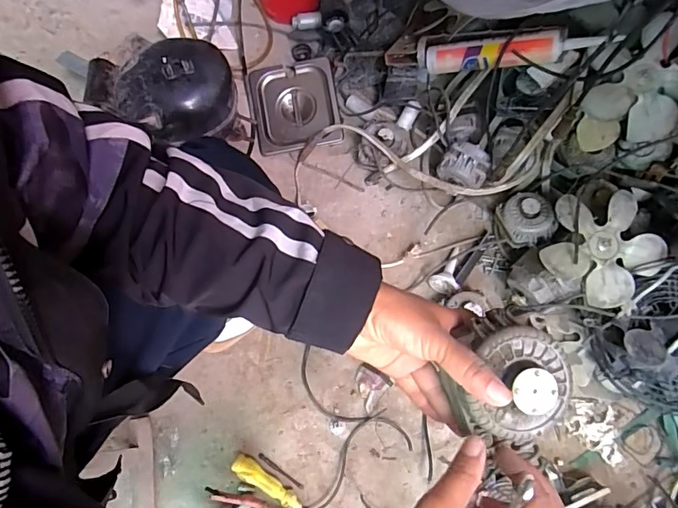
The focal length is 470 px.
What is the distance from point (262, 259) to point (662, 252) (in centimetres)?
68.0

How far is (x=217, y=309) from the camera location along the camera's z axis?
34.7cm

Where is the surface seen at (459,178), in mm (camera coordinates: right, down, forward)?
(201, -127, 796)

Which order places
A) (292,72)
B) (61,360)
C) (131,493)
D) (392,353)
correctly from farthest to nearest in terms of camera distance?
(292,72)
(131,493)
(392,353)
(61,360)

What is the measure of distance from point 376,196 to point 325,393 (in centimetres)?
36.0

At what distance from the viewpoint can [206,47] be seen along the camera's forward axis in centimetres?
71.8

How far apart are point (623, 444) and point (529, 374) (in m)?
0.600

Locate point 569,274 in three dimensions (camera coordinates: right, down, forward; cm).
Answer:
(35.1, 3.2, 72.5)

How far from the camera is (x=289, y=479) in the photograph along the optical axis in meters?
0.740

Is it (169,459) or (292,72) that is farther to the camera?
(292,72)

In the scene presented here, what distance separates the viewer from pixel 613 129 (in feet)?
2.628

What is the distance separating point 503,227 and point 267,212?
57.1 centimetres

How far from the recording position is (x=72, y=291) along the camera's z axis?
221 millimetres

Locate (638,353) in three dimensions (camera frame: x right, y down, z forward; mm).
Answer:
(442, 147, 701)

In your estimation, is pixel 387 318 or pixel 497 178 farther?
pixel 497 178

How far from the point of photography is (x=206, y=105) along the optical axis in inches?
28.27

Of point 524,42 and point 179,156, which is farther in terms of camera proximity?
point 524,42

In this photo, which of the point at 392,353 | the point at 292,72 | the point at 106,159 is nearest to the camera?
the point at 106,159

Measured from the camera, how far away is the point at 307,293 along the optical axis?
1.044 ft

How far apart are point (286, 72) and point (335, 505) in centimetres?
77.2

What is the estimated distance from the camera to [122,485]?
724mm

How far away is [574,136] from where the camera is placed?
2.723 ft

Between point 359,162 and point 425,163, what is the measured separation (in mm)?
123
